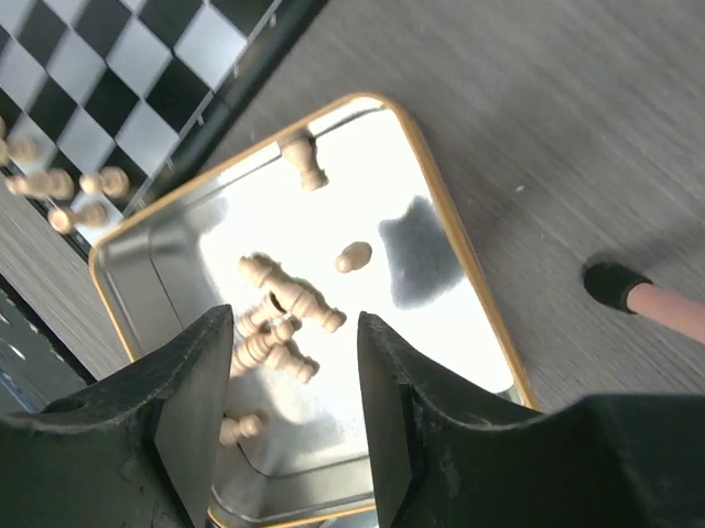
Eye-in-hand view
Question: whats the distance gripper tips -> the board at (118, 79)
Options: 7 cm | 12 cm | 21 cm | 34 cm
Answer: 21 cm

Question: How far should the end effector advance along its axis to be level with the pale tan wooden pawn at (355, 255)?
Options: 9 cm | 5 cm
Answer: 9 cm

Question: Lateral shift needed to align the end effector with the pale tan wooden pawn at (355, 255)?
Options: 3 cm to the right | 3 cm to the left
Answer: 3 cm to the right

